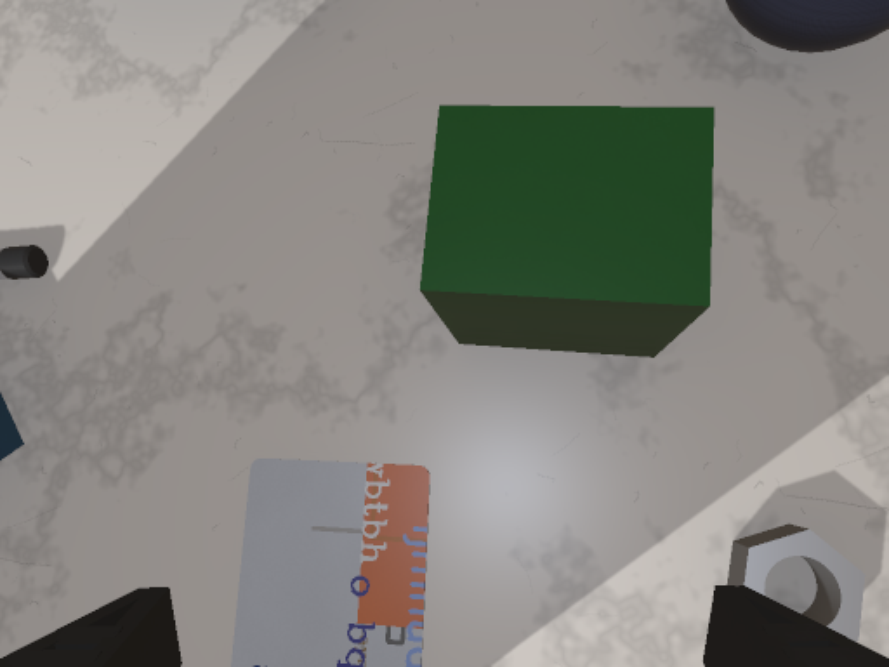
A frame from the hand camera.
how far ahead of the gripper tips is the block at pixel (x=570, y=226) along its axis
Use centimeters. 4.2 centimeters
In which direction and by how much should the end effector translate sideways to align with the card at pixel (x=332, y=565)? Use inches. left by 1.2 inches
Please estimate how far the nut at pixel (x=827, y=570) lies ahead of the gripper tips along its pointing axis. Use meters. 0.042 meters
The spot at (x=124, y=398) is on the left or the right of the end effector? left
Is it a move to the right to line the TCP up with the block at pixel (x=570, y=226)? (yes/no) yes
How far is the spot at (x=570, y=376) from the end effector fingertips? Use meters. 0.092 meters
